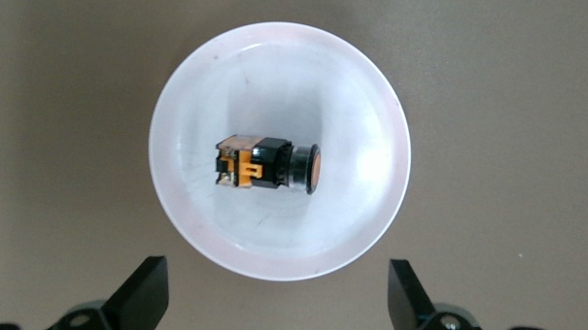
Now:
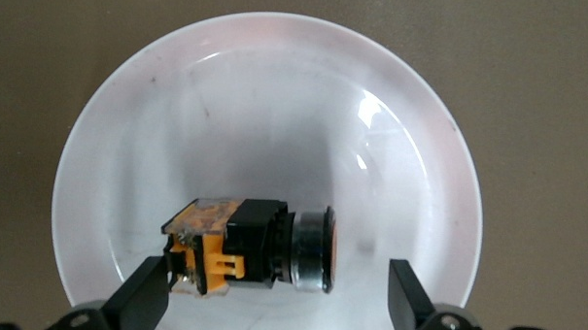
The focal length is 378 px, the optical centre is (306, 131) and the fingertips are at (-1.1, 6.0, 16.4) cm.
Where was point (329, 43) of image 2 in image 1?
[327, 44]
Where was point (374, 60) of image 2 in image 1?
[354, 58]
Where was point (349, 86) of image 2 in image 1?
[337, 73]
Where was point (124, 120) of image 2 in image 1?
[196, 81]
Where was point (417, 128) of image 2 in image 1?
[377, 103]
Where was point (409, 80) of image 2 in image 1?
[374, 73]
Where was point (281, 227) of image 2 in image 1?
[285, 152]
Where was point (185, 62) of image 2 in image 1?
[236, 48]
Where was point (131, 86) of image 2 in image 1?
[202, 60]
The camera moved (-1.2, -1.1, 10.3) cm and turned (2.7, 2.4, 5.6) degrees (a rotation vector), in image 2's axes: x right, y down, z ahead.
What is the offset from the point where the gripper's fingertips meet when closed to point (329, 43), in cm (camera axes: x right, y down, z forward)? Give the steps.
Match in image 1: (327, 44)
Lens distortion: small
Corrected for the turn = (327, 44) rotated by (-2.7, -2.4, -5.6) degrees = (303, 62)
Shift in x = 303 - 329 = -26 px
Pixels from centre = 303 - 306 = -3 px
Depth = (focal length * move right - pixels from centre * move ahead) / shift = (378 * (-1.2) - (-3) * 10.3) / (-26) = (-453.6 - (-30.9)) / (-26) = -422.7 / (-26) = 16.3 cm
Right of the camera = (x - centre x) * depth / focal length = (329 - 306) * 16.3 / 378 = 1.0 cm
Down from the camera = (y - centre y) * depth / focal length = (43 - 131) * 16.3 / 378 = -3.8 cm
From the fingertips = (right, down, depth) - fingertips = (1.0, -3.8, 16.3) - (-1.1, 6.0, 16.4) = (2.1, -9.8, -0.1) cm
Would closing now pinch that exact spot? no
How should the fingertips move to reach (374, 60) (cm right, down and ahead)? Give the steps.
Match in image 1: (354, 58)
Lens distortion: small
Corrected for the turn = (354, 58) rotated by (-2.7, -2.4, -5.6) degrees = (331, 73)
Shift in x = 331 - 374 = -43 px
Pixels from centre = 331 - 306 = 25 px
Depth = (focal length * move right - pixels from centre * move ahead) / shift = (378 * (-1.2) - 25 * 10.3) / (-43) = (-453.6 - 257.5) / (-43) = -711.1 / (-43) = 16.5 cm
Right of the camera = (x - centre x) * depth / focal length = (374 - 306) * 16.5 / 378 = 3.0 cm
Down from the camera = (y - centre y) * depth / focal length = (60 - 131) * 16.5 / 378 = -3.1 cm
From the fingertips = (right, down, depth) - fingertips = (3.0, -3.1, 16.5) - (-1.1, 6.0, 16.4) = (4.1, -9.1, 0.1) cm
Would closing now pinch that exact spot? no
